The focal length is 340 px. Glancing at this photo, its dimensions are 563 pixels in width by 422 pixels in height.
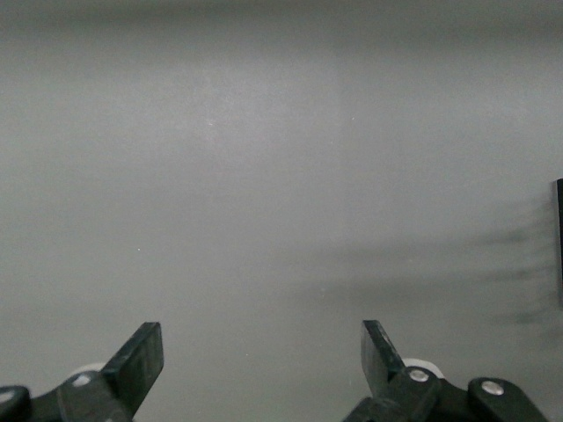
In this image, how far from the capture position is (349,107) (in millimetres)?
548

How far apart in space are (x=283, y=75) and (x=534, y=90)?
397 mm

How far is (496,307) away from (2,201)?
87.9 centimetres

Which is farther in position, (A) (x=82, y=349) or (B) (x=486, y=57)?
(A) (x=82, y=349)

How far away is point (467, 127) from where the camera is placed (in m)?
0.55

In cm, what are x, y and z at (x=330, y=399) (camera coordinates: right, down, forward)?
(8.4, 33.6, 61.6)

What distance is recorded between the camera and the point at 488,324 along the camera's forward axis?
1.924 feet

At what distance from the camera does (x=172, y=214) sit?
22.96 inches

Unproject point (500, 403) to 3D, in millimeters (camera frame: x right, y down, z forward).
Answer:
(58, 50, 90)

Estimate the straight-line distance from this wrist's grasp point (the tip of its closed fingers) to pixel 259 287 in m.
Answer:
0.44

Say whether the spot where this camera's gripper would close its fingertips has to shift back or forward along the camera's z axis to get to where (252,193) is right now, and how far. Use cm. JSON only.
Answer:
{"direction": "forward", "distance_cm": 40.9}

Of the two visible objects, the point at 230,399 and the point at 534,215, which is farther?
the point at 230,399

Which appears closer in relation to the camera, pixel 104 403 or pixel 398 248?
pixel 104 403

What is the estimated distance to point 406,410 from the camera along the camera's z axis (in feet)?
0.28

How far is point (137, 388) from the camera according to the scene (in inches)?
4.98

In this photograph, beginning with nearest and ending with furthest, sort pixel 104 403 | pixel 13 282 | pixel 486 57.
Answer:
1. pixel 104 403
2. pixel 486 57
3. pixel 13 282

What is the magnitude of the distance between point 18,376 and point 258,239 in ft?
1.71

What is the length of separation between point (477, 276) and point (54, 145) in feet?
2.48

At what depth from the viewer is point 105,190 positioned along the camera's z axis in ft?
1.91

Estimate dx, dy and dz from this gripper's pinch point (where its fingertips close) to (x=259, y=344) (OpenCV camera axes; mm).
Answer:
(-35, 169, 444)

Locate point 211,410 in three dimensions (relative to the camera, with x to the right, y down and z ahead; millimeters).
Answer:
(-135, 363, 629)

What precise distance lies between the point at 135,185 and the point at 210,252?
172 mm

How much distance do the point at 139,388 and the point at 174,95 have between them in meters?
0.52

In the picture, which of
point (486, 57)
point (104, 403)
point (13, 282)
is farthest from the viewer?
point (13, 282)

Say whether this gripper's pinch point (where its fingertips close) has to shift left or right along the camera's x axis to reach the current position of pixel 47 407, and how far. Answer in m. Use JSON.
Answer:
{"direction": "left", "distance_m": 0.060}

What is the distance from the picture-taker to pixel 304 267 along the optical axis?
58.6cm

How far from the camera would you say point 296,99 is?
0.55 m
